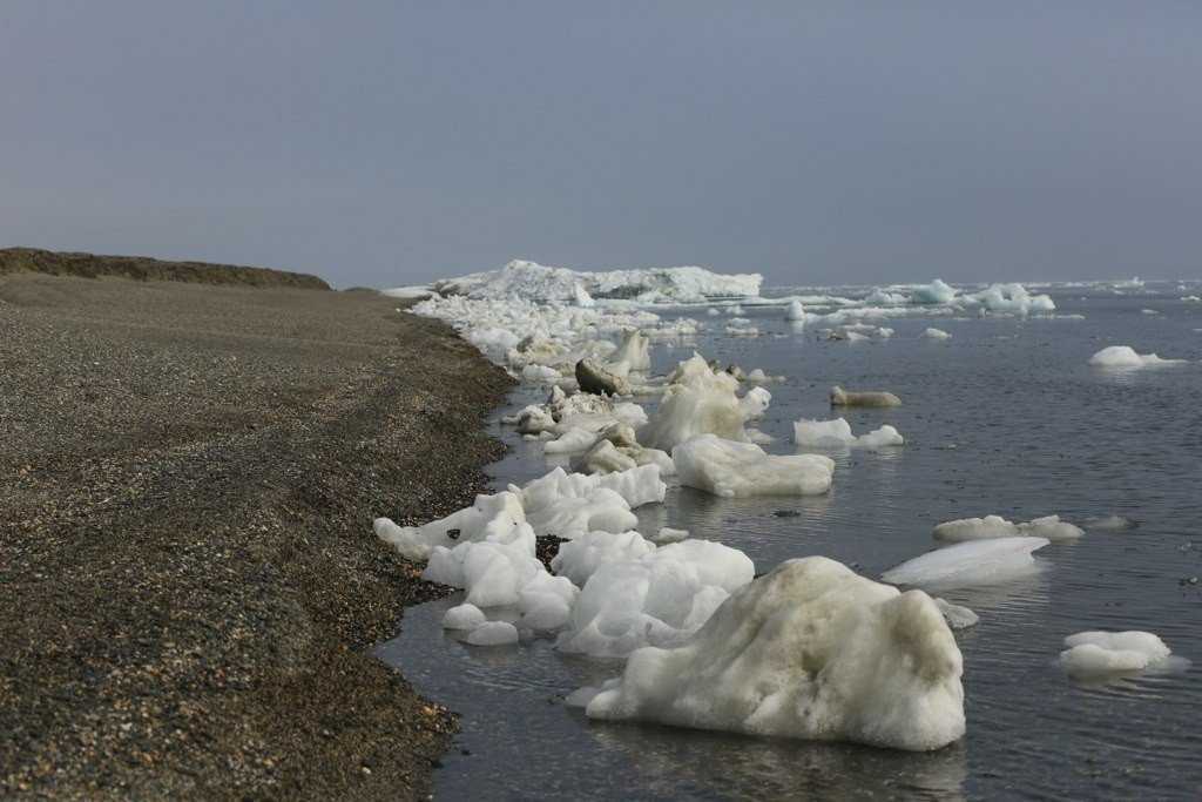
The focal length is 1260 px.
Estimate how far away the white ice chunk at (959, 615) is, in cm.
949.2
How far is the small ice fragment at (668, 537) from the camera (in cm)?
1273.4
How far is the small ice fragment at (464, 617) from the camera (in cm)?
968.0
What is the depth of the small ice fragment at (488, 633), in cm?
932.0
